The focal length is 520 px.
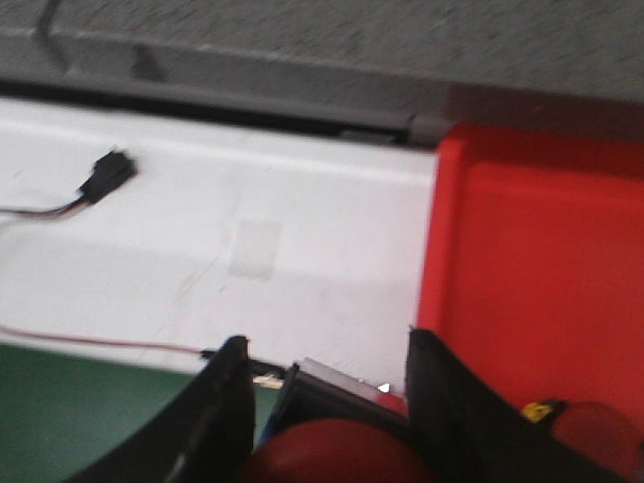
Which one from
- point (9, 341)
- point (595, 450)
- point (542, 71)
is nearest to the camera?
point (595, 450)

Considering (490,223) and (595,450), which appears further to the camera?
(490,223)

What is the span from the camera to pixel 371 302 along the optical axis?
1.117 feet

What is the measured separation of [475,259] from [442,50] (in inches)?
5.26

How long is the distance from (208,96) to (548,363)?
28.6 cm

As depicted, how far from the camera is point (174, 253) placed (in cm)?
36.1

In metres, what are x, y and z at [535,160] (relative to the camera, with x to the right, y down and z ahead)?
(0.143, -0.054, 0.353)

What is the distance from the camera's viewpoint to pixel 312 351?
33.3 centimetres

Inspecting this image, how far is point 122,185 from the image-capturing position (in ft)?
1.256

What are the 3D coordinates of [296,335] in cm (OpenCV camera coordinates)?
(-1.6, 6.0, 33.7)

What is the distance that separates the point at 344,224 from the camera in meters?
0.360

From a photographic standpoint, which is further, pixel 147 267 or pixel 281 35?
pixel 147 267

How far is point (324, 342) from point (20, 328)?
197 mm

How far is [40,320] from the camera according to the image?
0.349m

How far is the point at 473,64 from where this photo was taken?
284mm

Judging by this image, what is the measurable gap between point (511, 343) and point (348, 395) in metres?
0.249

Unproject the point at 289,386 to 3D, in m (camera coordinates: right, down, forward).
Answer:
(-0.007, 0.030, 0.110)

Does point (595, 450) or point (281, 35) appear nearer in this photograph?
point (595, 450)

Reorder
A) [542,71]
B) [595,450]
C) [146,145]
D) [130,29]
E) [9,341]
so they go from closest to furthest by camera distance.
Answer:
[595,450] < [542,71] < [130,29] < [9,341] < [146,145]

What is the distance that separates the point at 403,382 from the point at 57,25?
29.8 cm

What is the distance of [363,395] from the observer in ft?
0.371

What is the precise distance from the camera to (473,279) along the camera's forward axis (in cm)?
34.0

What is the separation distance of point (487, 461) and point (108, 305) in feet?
1.070
